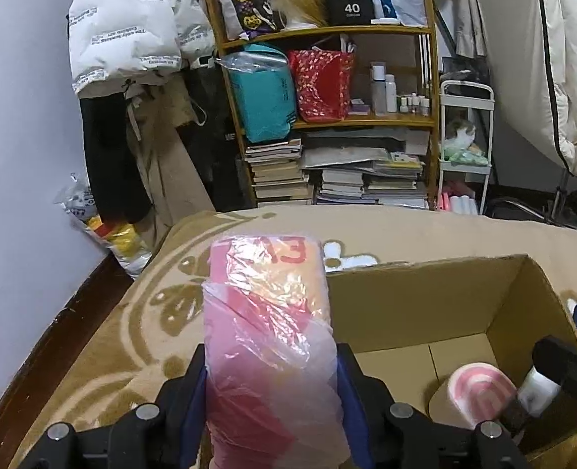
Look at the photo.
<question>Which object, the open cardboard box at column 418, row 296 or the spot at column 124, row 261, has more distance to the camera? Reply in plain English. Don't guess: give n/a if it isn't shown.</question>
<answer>Measured from the camera, the farther of the open cardboard box at column 418, row 296 and the spot at column 124, row 261 is the spot at column 124, row 261.</answer>
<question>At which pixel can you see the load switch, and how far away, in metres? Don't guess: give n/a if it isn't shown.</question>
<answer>n/a</answer>
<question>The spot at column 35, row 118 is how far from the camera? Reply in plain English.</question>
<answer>The spot at column 35, row 118 has a depth from the camera of 0.759 m.</answer>
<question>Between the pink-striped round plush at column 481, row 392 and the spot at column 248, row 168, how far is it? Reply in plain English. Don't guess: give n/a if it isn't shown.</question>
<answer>From the spot at column 248, row 168 to the pink-striped round plush at column 481, row 392 it is 1.035 m.</answer>
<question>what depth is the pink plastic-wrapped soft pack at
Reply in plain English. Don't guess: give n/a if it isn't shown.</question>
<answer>The estimated depth of the pink plastic-wrapped soft pack from the camera is 0.093 m.</answer>
